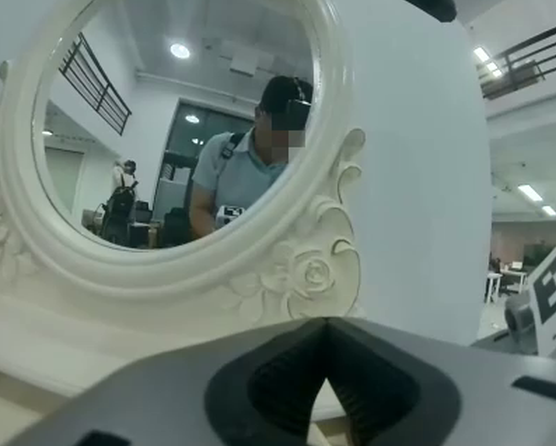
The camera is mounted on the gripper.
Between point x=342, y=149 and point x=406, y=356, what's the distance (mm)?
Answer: ~276 mm
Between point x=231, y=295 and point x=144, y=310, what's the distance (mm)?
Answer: ~107 mm
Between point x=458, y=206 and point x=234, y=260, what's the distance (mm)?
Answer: ~526 mm
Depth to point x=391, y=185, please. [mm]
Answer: About 346 mm.
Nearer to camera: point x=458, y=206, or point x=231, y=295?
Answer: point x=231, y=295
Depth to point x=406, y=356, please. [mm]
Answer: It's about 56 mm away.
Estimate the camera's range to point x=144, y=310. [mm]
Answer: That's 232 mm.
